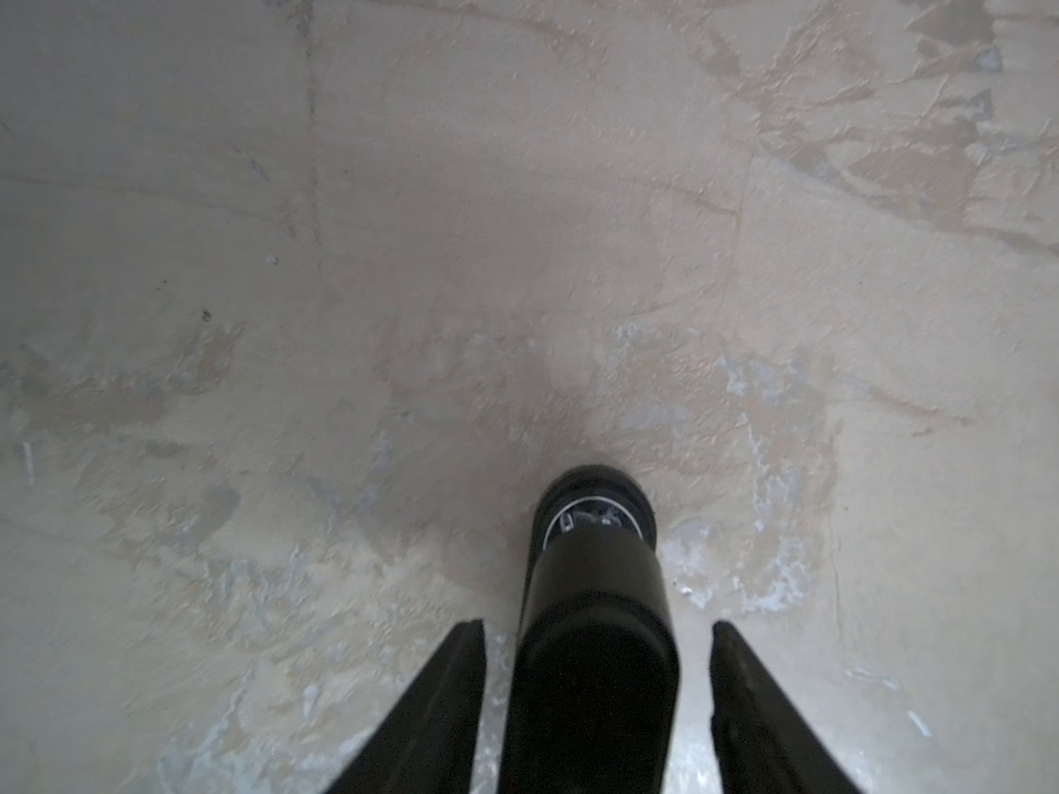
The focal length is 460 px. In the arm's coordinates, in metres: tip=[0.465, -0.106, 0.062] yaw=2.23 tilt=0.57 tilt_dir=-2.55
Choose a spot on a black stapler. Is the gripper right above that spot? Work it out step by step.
Black stapler: pixel (595, 630)
Spot straight below the gripper: (588, 651)
Offset right in the picture ≈ 0.000 m
Offset up in the picture ≈ 0.013 m
Picture right, in the arm's axes = (cos(yaw), sin(yaw)) = (cos(2.23), sin(2.23)) = (-0.612, 0.790)
Picture up, in the arm's axes = (-sin(yaw), cos(yaw)) = (-0.790, -0.612)
Move = offset right × picture right + offset up × picture up = 0.000 × (-0.612, 0.790) + 0.013 × (-0.790, -0.612) = (-0.010, -0.008) m
Goal = tip + move = (0.465, -0.106) + (-0.010, -0.008) = (0.455, -0.114) m
Length of the move = √((-0.010)² + (-0.008)²) = 0.013 m
Lined up (within 0.02 m)? 0.013 < 0.02, so yes
